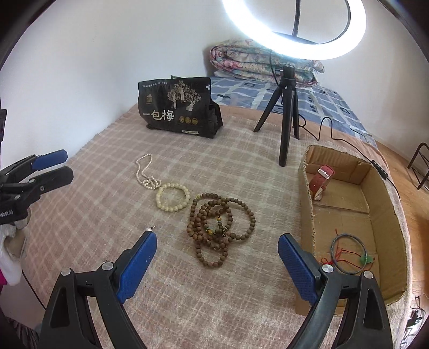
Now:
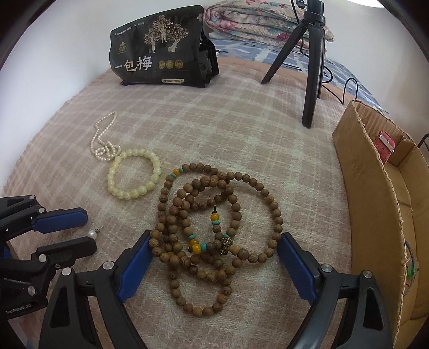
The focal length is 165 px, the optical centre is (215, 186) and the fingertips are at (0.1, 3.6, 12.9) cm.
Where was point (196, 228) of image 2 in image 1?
[210, 225]
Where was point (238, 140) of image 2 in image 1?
[233, 179]
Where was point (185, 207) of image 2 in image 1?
[205, 214]
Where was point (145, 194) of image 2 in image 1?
[181, 209]
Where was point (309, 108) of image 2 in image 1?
[282, 153]
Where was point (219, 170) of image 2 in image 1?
[222, 197]
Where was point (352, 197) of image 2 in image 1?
[303, 210]
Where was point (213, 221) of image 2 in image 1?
[218, 221]
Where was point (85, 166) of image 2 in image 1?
[135, 190]
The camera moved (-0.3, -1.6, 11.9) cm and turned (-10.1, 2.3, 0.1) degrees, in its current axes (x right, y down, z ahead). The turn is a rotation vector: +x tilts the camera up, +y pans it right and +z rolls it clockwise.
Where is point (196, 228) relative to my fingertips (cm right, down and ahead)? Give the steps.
Match in image 1: (210, 225)
Lens distortion: small
With the camera's turn undone = (210, 225) rotated by (10.1, -2.3, -0.1) degrees = (204, 195)
Shift in y = 195 - 228 = -33 px
Pixels from centre = 195 - 186 = 9 px
Depth = (focal length · move down - pixels from centre · move ahead) / shift = (165 · (-1.6) - 9 · 11.9) / (-33) = (-264 - 107.1) / (-33) = -371.1 / (-33) = 11.2 cm
Right of the camera = (x - centre x) · depth / focal length = (196 - 215) · 11.2 / 165 = -1.3 cm
Down from the camera = (y - centre y) · depth / focal length = (228 - 186) · 11.2 / 165 = 2.9 cm
Offset = (right, down, depth) - fingertips = (-1.3, 2.9, 11.2) - (0.1, 3.6, 12.9) = (-1.4, -0.7, -1.7) cm
Is that point where the fingertips would close? maybe
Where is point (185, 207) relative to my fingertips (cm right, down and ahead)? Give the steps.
Match in image 1: (205, 214)
Lens distortion: small
With the camera's turn undone = (205, 214) rotated by (10.1, -2.3, -0.1) degrees = (199, 185)
Shift in y = 185 - 207 = -22 px
Pixels from centre = 185 - 186 = -1 px
Depth = (focal length · move down - pixels from centre · move ahead) / shift = (165 · (-1.6) - (-1) · 11.9) / (-22) = (-264 - (-11.9)) / (-22) = -252.1 / (-22) = 11.5 cm
Right of the camera = (x - centre x) · depth / focal length = (185 - 215) · 11.5 / 165 = -2.1 cm
Down from the camera = (y - centre y) · depth / focal length = (207 - 186) · 11.5 / 165 = 1.5 cm
Offset = (right, down, depth) - fingertips = (-2.1, 1.5, 11.5) - (0.1, 3.6, 12.9) = (-2.2, -2.1, -1.4) cm
Is that point where the fingertips would close? no
